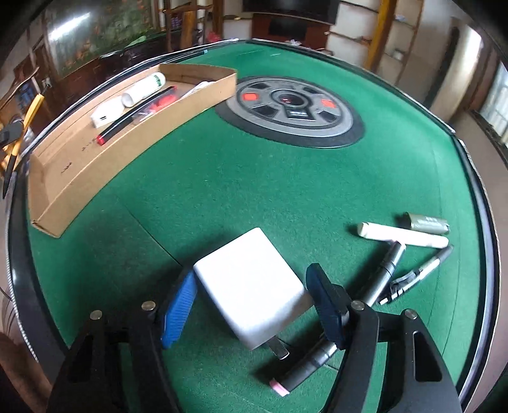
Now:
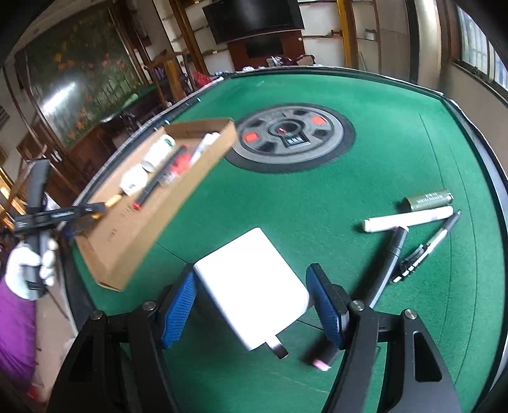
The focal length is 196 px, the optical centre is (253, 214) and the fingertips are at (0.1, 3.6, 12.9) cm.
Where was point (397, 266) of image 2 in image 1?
[388, 285]
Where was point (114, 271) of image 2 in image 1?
[51, 210]
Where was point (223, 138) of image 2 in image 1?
[219, 86]
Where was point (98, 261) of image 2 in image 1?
[43, 197]
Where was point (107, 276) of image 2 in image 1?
[43, 216]
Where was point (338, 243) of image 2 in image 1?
[327, 241]
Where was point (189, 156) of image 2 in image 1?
[175, 98]
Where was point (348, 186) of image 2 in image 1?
[347, 180]
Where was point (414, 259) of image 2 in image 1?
[404, 283]
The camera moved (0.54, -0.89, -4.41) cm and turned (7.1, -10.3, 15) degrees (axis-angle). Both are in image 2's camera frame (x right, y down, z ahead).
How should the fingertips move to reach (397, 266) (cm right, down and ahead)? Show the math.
Match in image 1: (388, 285)
Lens distortion: large, but it has little effect on this depth
With the camera's turn undone = (388, 285) rotated by (-7.1, 10.3, -15) degrees = (478, 277)
Shift in x = 478 - 397 = 81 px
Pixels from centre = 478 - 253 = 225 px
Depth = (focal length * move right - pixels from centre * move ahead) / shift = (196 * 0.54 - 225 * (-4.41)) / 81 = (105.84 - (-992.25)) / 81 = 1098.09 / 81 = 13.6 cm
Right of the camera ≈ 13.0 cm
Down from the camera ≈ 4.7 cm
From the fingertips = (right, down, depth) - fingertips = (13.0, 4.7, 13.6) - (0.1, 3.6, 12.9) = (12.9, 1.1, 0.7) cm
Between the fingers? no
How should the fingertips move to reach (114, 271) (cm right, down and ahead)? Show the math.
Match in image 1: (51, 210)
Lens distortion: too large to triangulate
Estimated depth ≈ 17.4 cm
Right of the camera ≈ -15.7 cm
Down from the camera ≈ 6.5 cm
From the fingertips = (right, down, depth) - fingertips = (-15.7, 6.5, 17.4) - (0.1, 3.6, 12.9) = (-15.8, 2.9, 4.5) cm
Between the fingers? no
